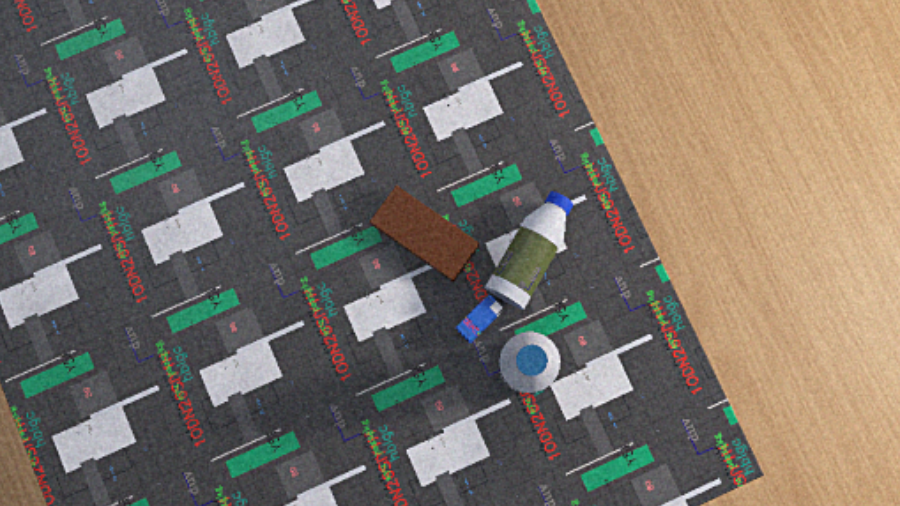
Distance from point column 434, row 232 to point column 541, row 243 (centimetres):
12.3
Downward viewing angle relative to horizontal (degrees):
79
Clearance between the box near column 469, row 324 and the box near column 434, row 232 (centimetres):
4.1
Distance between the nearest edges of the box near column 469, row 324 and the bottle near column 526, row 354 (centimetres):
3.2
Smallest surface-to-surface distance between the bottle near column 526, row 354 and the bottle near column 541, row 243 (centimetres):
3.1
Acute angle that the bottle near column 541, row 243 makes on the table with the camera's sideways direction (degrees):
60
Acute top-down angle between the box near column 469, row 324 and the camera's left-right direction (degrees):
45
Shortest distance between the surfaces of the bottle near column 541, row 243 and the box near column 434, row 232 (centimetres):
3.1
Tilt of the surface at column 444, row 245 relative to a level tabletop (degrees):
0
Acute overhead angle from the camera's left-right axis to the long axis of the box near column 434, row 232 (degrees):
36
